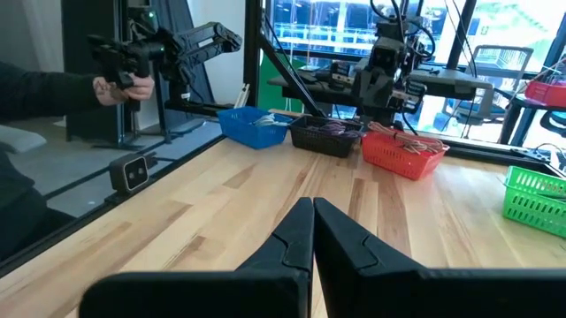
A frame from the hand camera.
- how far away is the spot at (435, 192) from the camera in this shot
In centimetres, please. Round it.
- 53 cm
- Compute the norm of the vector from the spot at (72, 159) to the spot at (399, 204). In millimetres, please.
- 2663 mm
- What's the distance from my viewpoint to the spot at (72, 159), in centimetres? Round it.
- 230 cm
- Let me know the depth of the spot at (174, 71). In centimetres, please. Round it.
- 82 cm
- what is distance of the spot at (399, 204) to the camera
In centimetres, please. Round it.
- 48 cm
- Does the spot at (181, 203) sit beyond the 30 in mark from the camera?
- no
